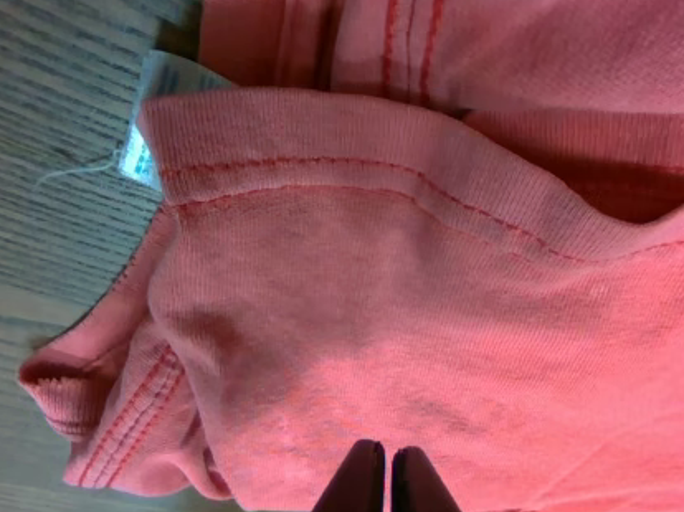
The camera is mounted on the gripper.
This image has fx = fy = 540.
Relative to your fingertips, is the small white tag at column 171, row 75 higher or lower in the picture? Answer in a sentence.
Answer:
In the picture, the small white tag at column 171, row 75 appears higher than the fingertips.
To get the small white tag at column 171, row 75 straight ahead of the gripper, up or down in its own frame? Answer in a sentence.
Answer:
To aim directly at the small white tag at column 171, row 75, the end effector must shift, in its own frame, up.
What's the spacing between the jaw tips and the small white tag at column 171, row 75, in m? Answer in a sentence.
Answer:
The distance from the fingertips to the small white tag at column 171, row 75 is 0.08m.
